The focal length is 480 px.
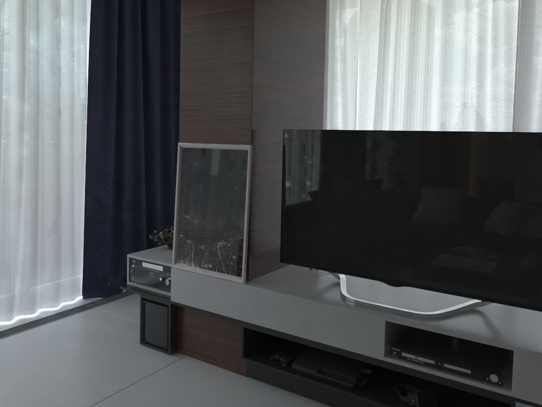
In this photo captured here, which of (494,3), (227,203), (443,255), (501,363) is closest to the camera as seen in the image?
(501,363)

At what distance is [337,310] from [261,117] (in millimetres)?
1022

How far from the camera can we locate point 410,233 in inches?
85.8

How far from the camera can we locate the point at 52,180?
3348 millimetres

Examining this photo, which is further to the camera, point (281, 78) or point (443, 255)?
point (281, 78)

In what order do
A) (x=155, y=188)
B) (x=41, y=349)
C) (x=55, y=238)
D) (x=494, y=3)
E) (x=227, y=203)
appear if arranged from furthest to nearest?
1. (x=155, y=188)
2. (x=55, y=238)
3. (x=494, y=3)
4. (x=41, y=349)
5. (x=227, y=203)

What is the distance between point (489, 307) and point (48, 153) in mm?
2875

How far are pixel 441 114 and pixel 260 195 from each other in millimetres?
1567

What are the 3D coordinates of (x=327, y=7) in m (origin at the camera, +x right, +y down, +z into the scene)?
(0.45, -1.57, 3.73)

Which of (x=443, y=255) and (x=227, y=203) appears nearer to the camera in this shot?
(x=443, y=255)

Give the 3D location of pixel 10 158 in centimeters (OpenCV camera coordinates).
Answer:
(-169, -29, 311)

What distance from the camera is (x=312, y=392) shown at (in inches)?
93.7

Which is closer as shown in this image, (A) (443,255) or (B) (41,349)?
(A) (443,255)

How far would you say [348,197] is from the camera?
2329 millimetres

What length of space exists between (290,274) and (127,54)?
2248 millimetres

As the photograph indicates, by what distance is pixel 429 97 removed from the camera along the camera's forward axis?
11.1 ft

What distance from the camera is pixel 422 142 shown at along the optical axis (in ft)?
6.91

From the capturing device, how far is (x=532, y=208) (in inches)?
75.0

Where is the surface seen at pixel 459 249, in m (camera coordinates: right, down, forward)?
(0.80, 0.19, 2.07)

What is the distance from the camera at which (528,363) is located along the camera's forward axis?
1794 mm

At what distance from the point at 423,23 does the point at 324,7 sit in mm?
873

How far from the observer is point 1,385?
8.06ft

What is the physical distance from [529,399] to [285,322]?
1034 mm
